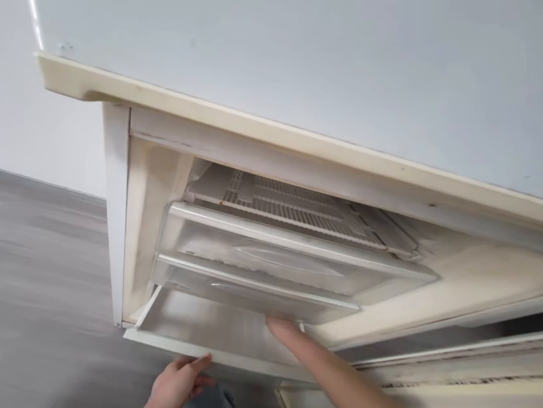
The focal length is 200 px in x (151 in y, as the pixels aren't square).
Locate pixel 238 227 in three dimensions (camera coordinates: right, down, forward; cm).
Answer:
(-4.3, 4.0, 25.4)

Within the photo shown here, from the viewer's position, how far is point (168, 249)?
12.02 inches

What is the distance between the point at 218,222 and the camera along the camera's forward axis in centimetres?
24.8

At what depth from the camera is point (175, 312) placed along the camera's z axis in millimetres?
513

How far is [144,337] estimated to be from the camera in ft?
0.98

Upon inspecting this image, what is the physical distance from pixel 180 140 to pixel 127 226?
0.16m

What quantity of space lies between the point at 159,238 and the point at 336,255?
0.841 ft

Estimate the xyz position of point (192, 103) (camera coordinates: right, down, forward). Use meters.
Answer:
(-0.035, -0.060, 0.088)

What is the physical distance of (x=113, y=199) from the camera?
18.2 cm

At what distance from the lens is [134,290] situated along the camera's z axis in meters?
0.34

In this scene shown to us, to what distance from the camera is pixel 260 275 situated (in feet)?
1.08

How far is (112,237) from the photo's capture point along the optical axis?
22.1cm

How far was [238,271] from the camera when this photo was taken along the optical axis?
0.32 m

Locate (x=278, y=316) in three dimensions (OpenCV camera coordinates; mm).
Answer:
(16, 339, 461)
